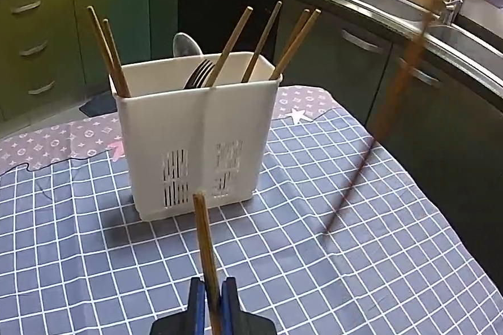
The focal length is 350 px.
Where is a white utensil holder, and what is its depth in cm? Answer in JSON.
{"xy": [186, 140], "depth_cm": 30.6}
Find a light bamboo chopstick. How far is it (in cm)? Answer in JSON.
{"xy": [218, 64], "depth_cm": 26.6}
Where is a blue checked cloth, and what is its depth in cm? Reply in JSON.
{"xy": [64, 281], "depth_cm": 32.3}
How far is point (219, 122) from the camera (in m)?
0.30
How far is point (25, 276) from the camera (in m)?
0.32
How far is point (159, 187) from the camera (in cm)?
34.0
